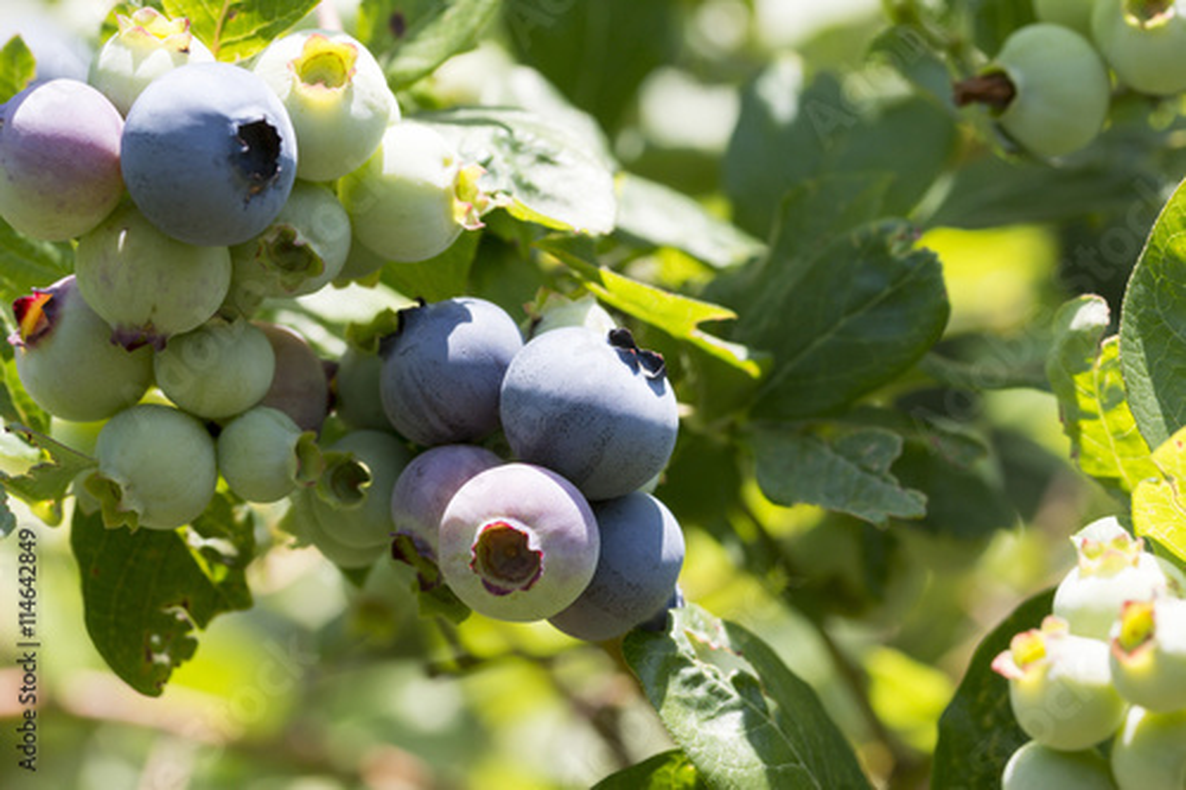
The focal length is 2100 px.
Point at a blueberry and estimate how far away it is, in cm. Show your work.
Position in the image: (209, 155)
Opposite edges: (183, 67), (236, 243)
Size in the image = sqrt((236 - 183)^2 + (243 - 67)^2) = 184 px
True size: about 1.5 cm
Distance from the camera = focal length * true size / size in the image = 2100 * 1.5 / 184 = 17.1 cm
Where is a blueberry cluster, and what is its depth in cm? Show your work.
Position in the image: (542, 473)
Opposite edges: (432, 304), (632, 627)
Size in the image = sqrt((632 - 432)^2 + (627 - 304)^2) = 380 px
True size: about 3.4 cm
Distance from the camera = focal length * true size / size in the image = 2100 * 3.4 / 380 = 18.8 cm
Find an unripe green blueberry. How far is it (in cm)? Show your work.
Position in the image: (148, 278)
Opposite edges: (74, 255), (219, 304)
Size in the image = sqrt((219 - 74)^2 + (304 - 255)^2) = 153 px
True size: about 1.3 cm
Distance from the camera = focal length * true size / size in the image = 2100 * 1.3 / 153 = 17.8 cm
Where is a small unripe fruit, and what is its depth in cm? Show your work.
Position in the image: (518, 544)
Opposite edges: (440, 546), (596, 539)
Size in the image = sqrt((596 - 440)^2 + (546 - 539)^2) = 156 px
True size: about 1.3 cm
Distance from the camera = focal length * true size / size in the image = 2100 * 1.3 / 156 = 17.5 cm
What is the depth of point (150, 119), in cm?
17.5
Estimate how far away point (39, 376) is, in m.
0.188
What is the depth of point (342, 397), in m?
0.204
